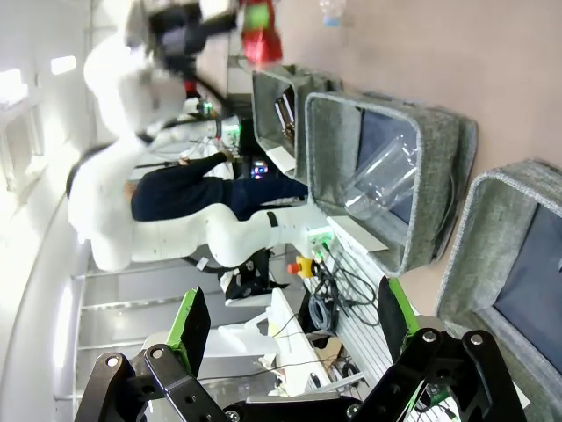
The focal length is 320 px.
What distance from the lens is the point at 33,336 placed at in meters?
2.05

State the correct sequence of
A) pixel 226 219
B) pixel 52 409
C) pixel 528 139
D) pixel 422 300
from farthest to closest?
pixel 52 409, pixel 226 219, pixel 422 300, pixel 528 139

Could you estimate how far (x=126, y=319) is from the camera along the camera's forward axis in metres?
3.42

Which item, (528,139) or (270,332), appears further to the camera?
(270,332)

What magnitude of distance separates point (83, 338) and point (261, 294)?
2162 mm

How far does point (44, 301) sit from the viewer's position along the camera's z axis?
245.6 centimetres

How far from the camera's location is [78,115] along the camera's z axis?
415.9 centimetres

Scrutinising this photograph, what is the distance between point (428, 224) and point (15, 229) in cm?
301.7

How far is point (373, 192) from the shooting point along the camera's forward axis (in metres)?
0.57

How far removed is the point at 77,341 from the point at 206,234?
319.0cm

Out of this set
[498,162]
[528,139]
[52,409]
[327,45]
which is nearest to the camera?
[528,139]

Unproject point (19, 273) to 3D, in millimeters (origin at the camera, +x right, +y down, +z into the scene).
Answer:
(-2222, 473, 2037)

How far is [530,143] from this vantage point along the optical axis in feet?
0.90

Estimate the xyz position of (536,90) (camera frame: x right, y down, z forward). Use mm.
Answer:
(278, -139, 249)

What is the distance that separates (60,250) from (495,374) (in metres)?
4.09

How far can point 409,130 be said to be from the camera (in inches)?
18.12

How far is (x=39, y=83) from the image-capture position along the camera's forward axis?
8.546 feet

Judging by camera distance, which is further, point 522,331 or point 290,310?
point 290,310

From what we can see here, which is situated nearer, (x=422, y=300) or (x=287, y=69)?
(x=422, y=300)

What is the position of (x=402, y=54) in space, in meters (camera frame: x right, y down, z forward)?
(0.193, -0.261, 0.441)

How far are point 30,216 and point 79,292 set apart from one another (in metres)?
1.40

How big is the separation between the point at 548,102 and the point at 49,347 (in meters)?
3.50

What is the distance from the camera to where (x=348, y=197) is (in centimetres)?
63.4
